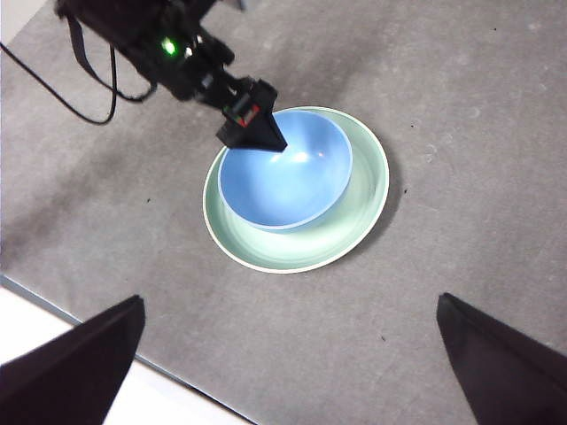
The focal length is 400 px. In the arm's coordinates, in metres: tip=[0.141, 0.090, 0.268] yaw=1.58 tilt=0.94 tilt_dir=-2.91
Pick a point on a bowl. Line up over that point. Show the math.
Bowl: pixel (283, 176)
Going straight down, the gripper lands at: (379, 397)
Offset right in the image ≈ -0.079 m
Offset up in the image ≈ 0.227 m
Image right, in the arm's axes = (cos(yaw), sin(yaw)) = (cos(1.58), sin(1.58)) = (-0.009, 1.000)
Image up, in the arm's axes = (-sin(yaw), cos(yaw)) = (-1.000, -0.009)
Move = offset right * image right + offset up * image up = -0.079 * (-0.009, 1.000) + 0.227 * (-1.000, -0.009) = (-0.226, -0.081) m
Goal = tip + move = (0.141, 0.090) + (-0.226, -0.081) = (-0.085, 0.009) m
Length of the move = sqrt((-0.226)^2 + (-0.081)^2) = 0.240 m
Lined up before the move (within 0.02 m)? 0.240 >= 0.02, so no
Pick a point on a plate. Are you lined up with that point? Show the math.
Plate: pixel (365, 190)
Going straight down, the gripper lands at: (379, 397)
Offset right in the image ≈ 0.009 m, after correcting for the viewing angle (in raw pixels, the point is left of the landing spot)
Offset up in the image ≈ 0.195 m
Image right, in the arm's axes = (cos(yaw), sin(yaw)) = (cos(1.58), sin(1.58)) = (-0.009, 1.000)
Image up, in the arm's axes = (-sin(yaw), cos(yaw)) = (-1.000, -0.009)
Move = offset right * image right + offset up * image up = 0.009 * (-0.009, 1.000) + 0.195 * (-1.000, -0.009) = (-0.195, 0.007) m
Goal = tip + move = (0.141, 0.090) + (-0.195, 0.007) = (-0.054, 0.097) m
Length of the move = sqrt((-0.195)^2 + 0.007^2) = 0.195 m
Lined up (within 0.02 m)? 0.195 >= 0.02, so no
